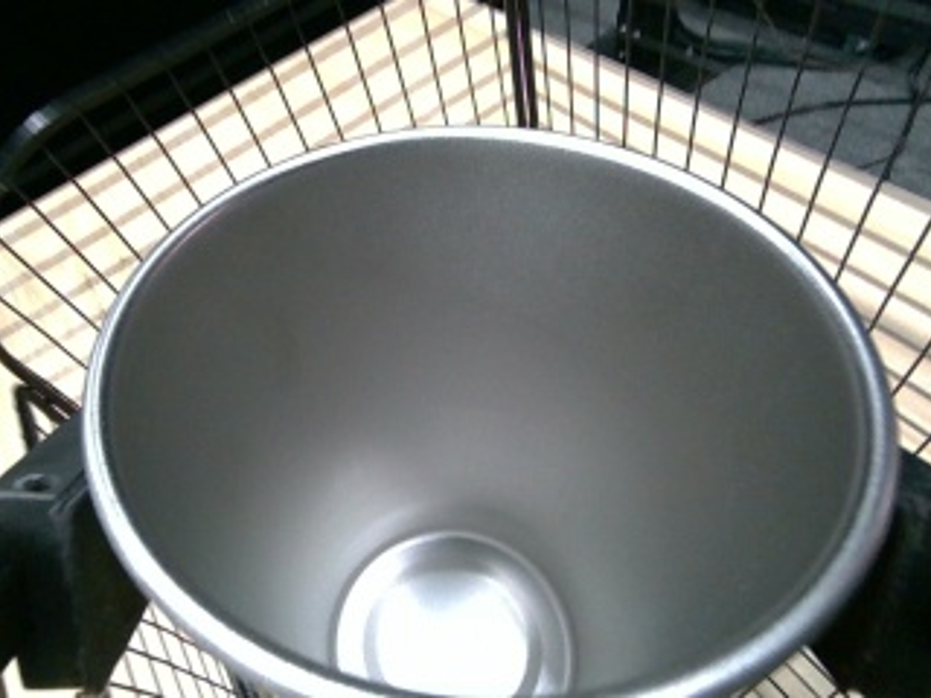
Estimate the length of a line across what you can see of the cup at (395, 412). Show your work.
Actual span: about 7.6 cm
Endpoints: (85, 412), (891, 412)
Span in pixels = 891 - 85 = 806 px
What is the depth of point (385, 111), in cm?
41.0
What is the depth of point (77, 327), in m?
0.36
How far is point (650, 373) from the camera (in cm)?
9.0
